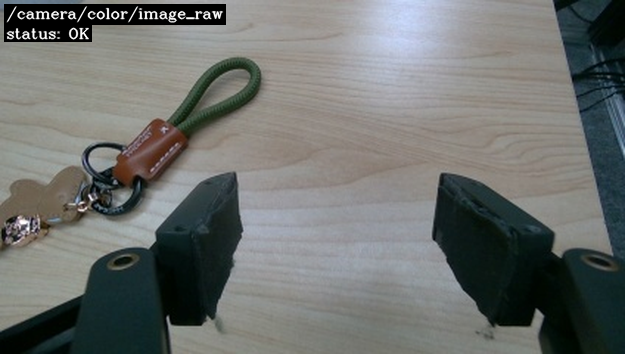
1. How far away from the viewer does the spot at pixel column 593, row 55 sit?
110.7 cm.
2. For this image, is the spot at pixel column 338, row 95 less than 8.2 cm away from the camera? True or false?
False.
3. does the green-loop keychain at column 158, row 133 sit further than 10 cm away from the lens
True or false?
True.
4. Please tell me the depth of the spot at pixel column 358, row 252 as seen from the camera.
15.4 cm.
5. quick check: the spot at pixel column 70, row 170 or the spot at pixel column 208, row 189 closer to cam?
The spot at pixel column 208, row 189.
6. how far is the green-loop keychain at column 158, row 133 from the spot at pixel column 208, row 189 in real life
10.5 cm.
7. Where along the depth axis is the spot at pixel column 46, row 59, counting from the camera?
22.3 cm.
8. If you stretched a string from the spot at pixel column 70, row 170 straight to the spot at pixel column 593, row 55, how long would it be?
151.0 cm.
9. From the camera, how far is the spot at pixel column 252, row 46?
22.3 cm.
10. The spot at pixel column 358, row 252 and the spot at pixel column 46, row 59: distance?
25.0 cm.
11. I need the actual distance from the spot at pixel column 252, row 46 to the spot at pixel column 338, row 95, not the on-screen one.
7.4 cm.
